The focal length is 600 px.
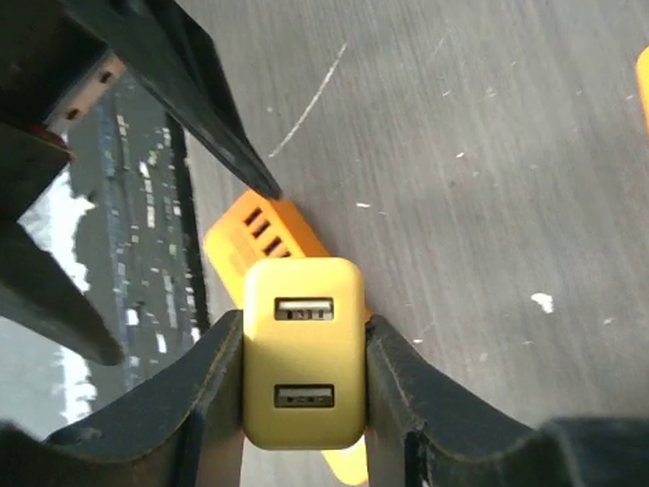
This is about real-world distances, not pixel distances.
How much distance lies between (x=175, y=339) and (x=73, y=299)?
0.156 m

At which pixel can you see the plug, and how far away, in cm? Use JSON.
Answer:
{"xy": [303, 352], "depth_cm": 12.2}

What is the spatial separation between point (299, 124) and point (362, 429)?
25.7 cm

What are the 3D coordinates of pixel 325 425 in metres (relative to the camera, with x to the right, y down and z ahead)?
(0.000, 0.037, 0.121)

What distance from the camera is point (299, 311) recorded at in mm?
124

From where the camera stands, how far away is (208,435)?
0.274 ft

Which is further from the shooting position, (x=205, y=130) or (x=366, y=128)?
(x=366, y=128)

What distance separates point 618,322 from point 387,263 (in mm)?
111

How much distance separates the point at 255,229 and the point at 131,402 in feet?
0.764

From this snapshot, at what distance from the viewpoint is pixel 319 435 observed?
12.1 cm

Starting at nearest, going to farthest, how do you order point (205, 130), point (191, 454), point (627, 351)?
point (191, 454), point (205, 130), point (627, 351)

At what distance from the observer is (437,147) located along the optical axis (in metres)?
0.306

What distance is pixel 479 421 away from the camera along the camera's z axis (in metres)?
0.079

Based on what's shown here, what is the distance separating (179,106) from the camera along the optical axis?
190 mm

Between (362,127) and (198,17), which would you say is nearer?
(362,127)

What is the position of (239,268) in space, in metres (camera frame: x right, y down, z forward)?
(-0.045, 0.014, 0.318)

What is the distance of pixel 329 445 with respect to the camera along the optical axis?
12.2 cm

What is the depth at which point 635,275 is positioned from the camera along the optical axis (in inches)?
9.86
